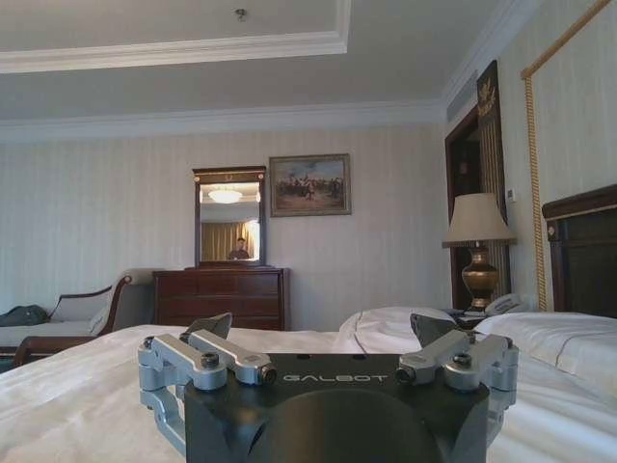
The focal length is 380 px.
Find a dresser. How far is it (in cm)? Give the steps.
Position in the image: (254, 293)
Opposite edges: (155, 295), (288, 299)
Size in pixels = sqrt((288 - 155)^2 + (299 - 295)^2) = 133 px
True size ≈ 113.1 cm
Distance = focal length * true size / size in pixels = 380 * 113.1 / 133 = 323.1 cm
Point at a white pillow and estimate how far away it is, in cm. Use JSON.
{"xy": [576, 342], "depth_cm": 109.6}
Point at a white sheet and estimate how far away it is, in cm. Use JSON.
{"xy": [71, 409], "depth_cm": 78.8}
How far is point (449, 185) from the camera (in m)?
3.41
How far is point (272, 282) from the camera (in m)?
3.13
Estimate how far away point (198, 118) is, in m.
3.74
